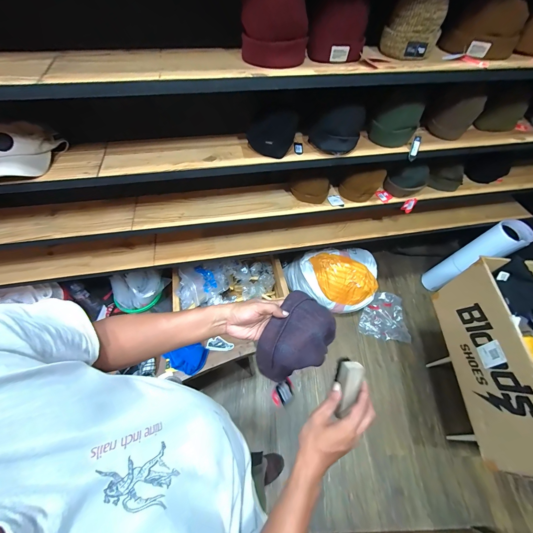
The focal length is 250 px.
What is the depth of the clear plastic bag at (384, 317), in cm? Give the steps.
Opposite edges: (358, 328), (407, 328)
Physical size: about 32.0 cm
Size in pixels = 407 - 358 = 49 px
Distance from the camera = focal length * physical size / size in pixels = 250 * 32.0 / 49 = 163.3 cm
